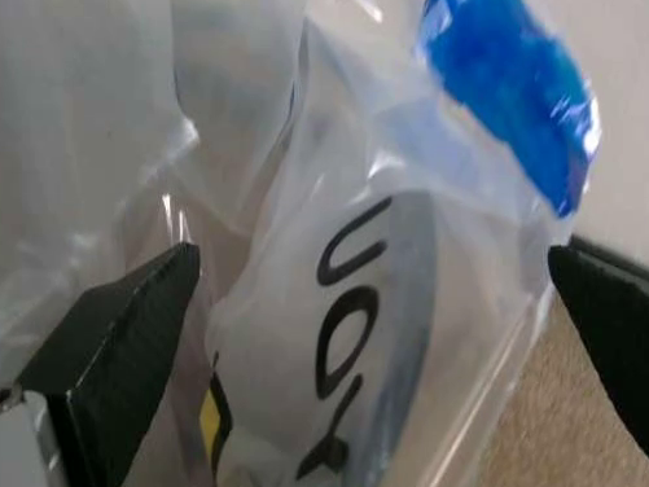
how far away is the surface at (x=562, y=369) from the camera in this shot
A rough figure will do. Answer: about 16 inches
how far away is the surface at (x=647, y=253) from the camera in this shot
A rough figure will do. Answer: about 15 inches
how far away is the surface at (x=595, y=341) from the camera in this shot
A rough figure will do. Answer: about 4 inches
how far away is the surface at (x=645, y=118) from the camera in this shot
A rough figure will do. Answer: about 13 inches
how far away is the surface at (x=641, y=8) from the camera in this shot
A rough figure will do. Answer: about 12 inches
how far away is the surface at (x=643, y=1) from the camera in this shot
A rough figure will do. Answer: about 12 inches
